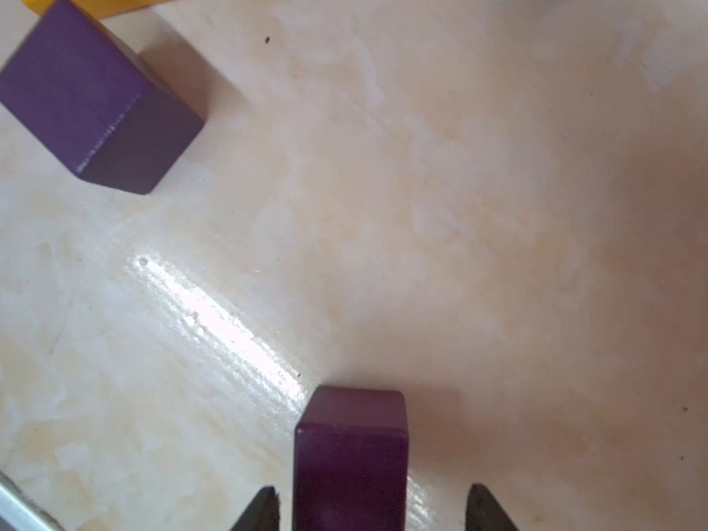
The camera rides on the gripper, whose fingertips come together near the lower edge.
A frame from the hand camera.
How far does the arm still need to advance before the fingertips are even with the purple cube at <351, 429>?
0.011 m
